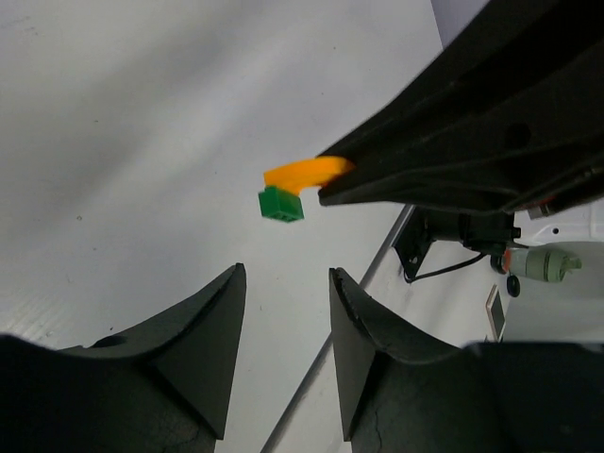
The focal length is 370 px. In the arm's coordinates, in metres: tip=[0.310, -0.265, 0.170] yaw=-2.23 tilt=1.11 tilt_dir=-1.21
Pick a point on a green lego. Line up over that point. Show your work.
Green lego: at (279, 205)
Spot straight below the gripper: (131, 249)
Gap right in the picture ≈ -0.011 m (measured parallel to the ground, though from here the point appears right of the landing spot)
Gap up in the picture ≈ 0.027 m
Picture right, in the arm's axes = (cos(yaw), sin(yaw)) = (cos(-2.23), sin(-2.23)) = (-0.612, -0.790)
Picture up, in the arm's axes = (-sin(yaw), cos(yaw)) = (0.790, -0.612)
Move = gap right × picture right + gap up × picture up = -0.011 × (-0.612, -0.790) + 0.027 × (0.790, -0.612) = (0.028, -0.008) m
Target = tip + move = (0.310, -0.265) + (0.028, -0.008) = (0.338, -0.273) m
Distance to move = √(0.028² + (-0.008)²) = 0.029 m
Lined up to begin with (within 0.02 m)? 0.029 ≥ 0.02, so no
